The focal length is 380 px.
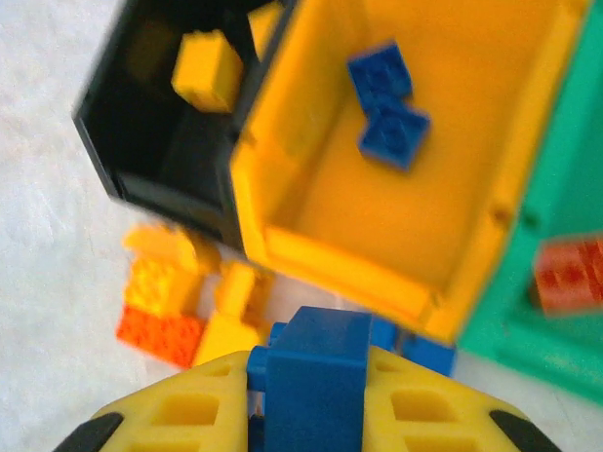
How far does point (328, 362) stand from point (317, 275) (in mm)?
141

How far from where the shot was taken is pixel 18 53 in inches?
15.16

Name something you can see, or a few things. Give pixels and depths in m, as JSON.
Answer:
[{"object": "blue brick", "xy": [316, 381], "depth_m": 0.065}]

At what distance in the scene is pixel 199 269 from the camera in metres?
0.241

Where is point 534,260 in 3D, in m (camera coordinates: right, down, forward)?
(0.083, 0.012, 0.136)

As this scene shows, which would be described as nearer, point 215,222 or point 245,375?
point 245,375

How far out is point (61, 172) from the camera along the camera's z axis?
13.17 inches

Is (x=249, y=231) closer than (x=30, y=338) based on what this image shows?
Yes

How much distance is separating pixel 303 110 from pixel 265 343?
134 millimetres

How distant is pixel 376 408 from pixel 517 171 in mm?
118

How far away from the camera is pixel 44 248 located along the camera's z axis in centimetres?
32.5

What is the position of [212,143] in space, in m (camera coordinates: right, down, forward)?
(-0.066, -0.061, 0.285)

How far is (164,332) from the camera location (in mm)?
248

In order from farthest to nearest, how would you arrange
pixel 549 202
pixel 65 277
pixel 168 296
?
1. pixel 65 277
2. pixel 168 296
3. pixel 549 202

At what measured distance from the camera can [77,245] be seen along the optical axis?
12.34 inches

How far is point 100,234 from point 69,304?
0.203 ft

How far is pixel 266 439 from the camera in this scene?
2.63 inches

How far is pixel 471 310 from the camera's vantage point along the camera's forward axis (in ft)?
0.533
